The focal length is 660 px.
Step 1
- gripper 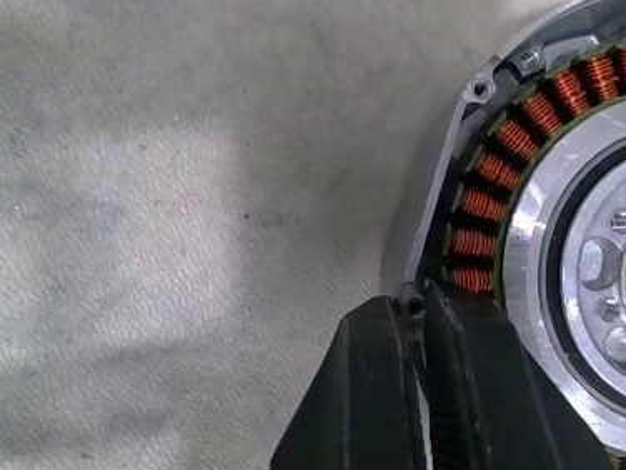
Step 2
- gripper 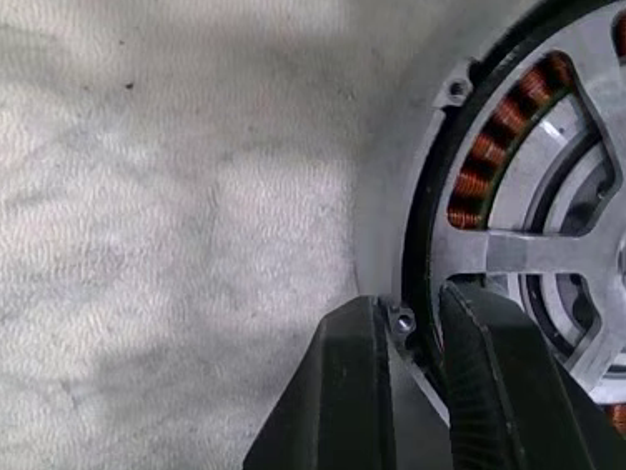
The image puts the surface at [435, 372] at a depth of 10.9 centimeters.
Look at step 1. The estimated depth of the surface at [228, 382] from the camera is 10.9 centimeters.
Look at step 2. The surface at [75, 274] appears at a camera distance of 10.8 centimeters.
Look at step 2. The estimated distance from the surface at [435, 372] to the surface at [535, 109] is 4.6 centimeters.
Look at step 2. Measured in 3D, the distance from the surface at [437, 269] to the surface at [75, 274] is 5.8 centimeters.
